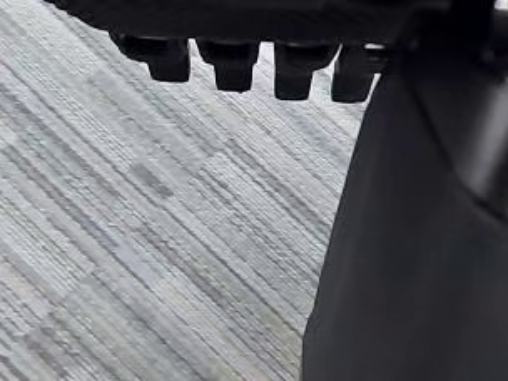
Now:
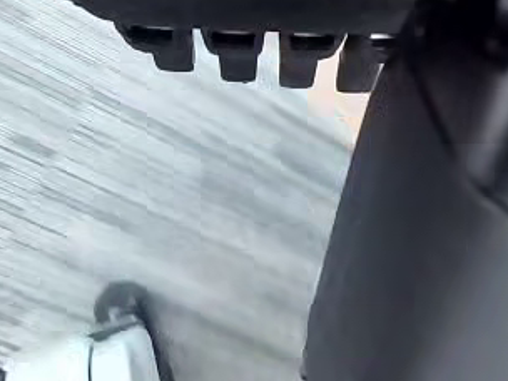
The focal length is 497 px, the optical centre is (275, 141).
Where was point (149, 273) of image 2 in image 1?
[227, 364]
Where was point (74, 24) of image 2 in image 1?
hidden
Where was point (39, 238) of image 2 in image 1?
[119, 280]
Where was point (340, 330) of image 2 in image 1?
on the gripper
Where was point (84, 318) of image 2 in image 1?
out of view
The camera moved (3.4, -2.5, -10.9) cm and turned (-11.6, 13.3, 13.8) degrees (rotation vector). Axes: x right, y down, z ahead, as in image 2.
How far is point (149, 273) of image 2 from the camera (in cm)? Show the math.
In image 1: (227, 364)
Lens distortion: small
With the camera's turn undone = (227, 364) rotated by (11.6, -13.3, -13.8) degrees = (157, 276)
Shift in x = 157 - 149 = 8 px, too small to triangulate
Estimated depth ≈ 60.6 cm
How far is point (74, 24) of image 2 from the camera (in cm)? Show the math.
In image 1: hidden, so can't triangulate
Estimated depth ≈ 62.2 cm
